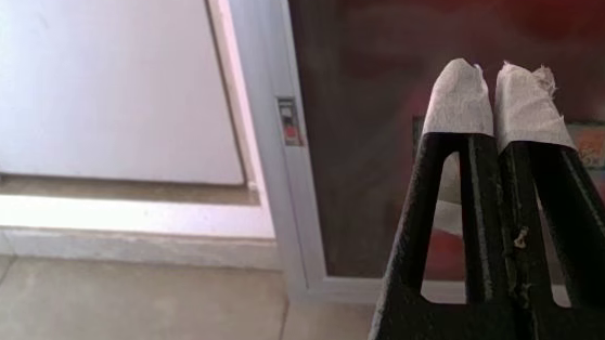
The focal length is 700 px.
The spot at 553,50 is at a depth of 82.5 centimetres.
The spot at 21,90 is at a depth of 136.2 centimetres.
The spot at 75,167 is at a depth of 148.8 centimetres.
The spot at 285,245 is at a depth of 117.5 centimetres.
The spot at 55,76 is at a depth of 132.2 centimetres.
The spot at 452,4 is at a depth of 80.8 centimetres.
